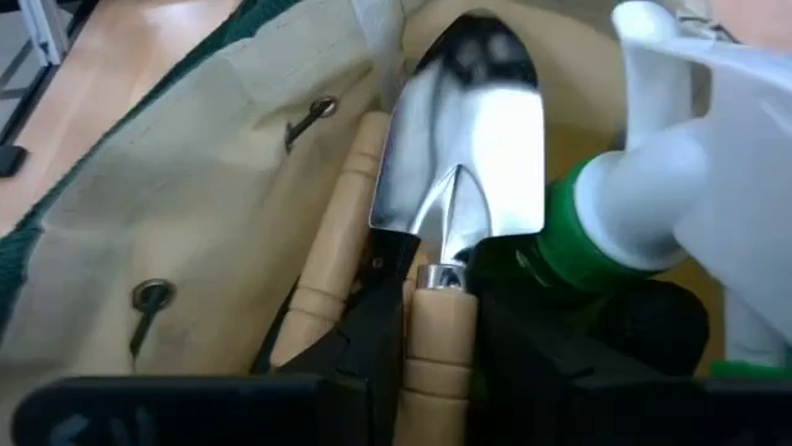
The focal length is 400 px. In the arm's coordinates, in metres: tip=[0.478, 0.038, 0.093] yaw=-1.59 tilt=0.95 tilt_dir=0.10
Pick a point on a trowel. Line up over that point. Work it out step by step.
Trowel: pixel (460, 192)
Spot straight below the gripper: (436, 295)
Gap right in the picture ≈ 0.010 m
Gap up in the picture ≈ 0.019 m
Picture right, in the arm's axes = (cos(yaw), sin(yaw)) = (cos(-1.59), sin(-1.59)) = (-0.019, -1.000)
Picture up, in the arm's axes = (-sin(yaw), cos(yaw)) = (1.000, -0.019)
Move = gap right × picture right + gap up × picture up = 0.010 × (-0.019, -1.000) + 0.019 × (1.000, -0.019) = (0.019, -0.010) m
Goal = tip + move = (0.478, 0.038) + (0.019, -0.010) = (0.497, 0.028) m
Distance to move = √(0.019² + (-0.010)²) = 0.021 m
Lined up to begin with (within 0.02 m)? 0.021 ≥ 0.02, so no
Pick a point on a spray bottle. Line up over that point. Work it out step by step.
Spray bottle: pixel (644, 186)
Spot straight below the gripper: (436, 295)
Gap right in the picture ≈ 0.048 m
Gap up in the picture ≈ 0.010 m
Picture right, in the arm's axes = (cos(yaw), sin(yaw)) = (cos(-1.59), sin(-1.59)) = (-0.019, -1.000)
Picture up, in the arm's axes = (-sin(yaw), cos(yaw)) = (1.000, -0.019)
Move = gap right × picture right + gap up × picture up = 0.048 × (-0.019, -1.000) + 0.010 × (1.000, -0.019) = (0.009, -0.048) m
Goal = tip + move = (0.478, 0.038) + (0.009, -0.048) = (0.487, -0.010) m
Distance to move = √(0.009² + (-0.048)²) = 0.049 m
Lined up to begin with (within 0.02 m)? 0.049 ≥ 0.02, so no
